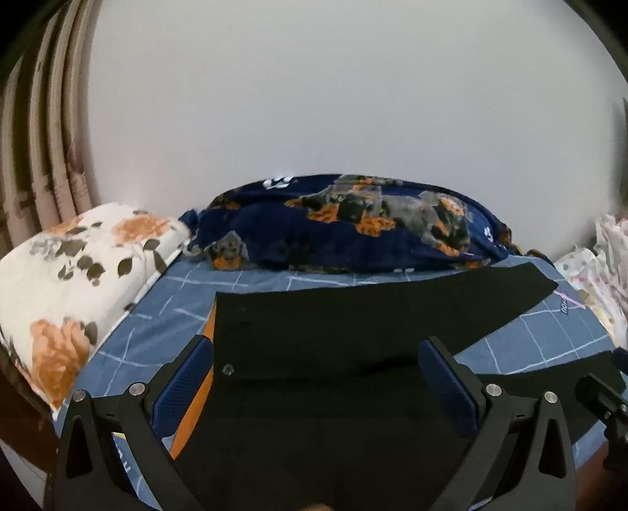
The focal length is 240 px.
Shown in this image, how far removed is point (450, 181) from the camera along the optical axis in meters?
0.551

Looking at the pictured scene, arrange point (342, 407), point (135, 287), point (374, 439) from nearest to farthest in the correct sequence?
point (374, 439), point (342, 407), point (135, 287)

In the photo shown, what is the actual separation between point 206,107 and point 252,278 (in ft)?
1.541

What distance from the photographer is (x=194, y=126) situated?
513mm

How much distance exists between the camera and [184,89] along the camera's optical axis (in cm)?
44.9

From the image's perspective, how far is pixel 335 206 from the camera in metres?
0.493

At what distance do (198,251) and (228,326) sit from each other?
0.282m

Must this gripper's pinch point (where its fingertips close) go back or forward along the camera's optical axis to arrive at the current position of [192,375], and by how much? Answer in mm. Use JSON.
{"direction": "back", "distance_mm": 47}

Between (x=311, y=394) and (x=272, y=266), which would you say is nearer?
(x=311, y=394)

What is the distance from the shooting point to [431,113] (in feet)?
1.540

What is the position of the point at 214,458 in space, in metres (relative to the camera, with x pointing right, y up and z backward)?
(-0.103, -0.198, -0.173)

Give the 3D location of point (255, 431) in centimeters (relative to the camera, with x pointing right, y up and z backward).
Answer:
(-6.2, -17.5, -20.6)

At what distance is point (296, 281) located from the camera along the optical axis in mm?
466

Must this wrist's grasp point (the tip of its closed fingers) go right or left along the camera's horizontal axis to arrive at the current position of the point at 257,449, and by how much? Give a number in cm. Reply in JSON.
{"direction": "left", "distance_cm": 5.8}

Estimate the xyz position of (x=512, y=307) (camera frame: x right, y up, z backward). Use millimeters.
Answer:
(409, -86, -370)

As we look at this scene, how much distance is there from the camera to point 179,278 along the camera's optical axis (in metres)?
0.485

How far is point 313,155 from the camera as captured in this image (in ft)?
1.826

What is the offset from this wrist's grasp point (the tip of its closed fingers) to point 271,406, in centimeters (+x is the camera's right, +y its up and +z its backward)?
(-4.7, -12.2, -10.2)

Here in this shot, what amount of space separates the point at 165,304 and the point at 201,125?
464 mm

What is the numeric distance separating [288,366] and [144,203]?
0.709m

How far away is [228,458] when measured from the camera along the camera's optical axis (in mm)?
176

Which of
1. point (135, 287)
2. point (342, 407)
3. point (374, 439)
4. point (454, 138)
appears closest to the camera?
point (374, 439)

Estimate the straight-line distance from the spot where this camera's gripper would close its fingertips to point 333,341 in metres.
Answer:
0.202

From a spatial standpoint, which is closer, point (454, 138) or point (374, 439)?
point (374, 439)

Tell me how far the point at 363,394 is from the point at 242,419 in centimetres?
14.2

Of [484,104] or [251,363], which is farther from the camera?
[484,104]

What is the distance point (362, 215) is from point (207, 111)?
0.487 meters
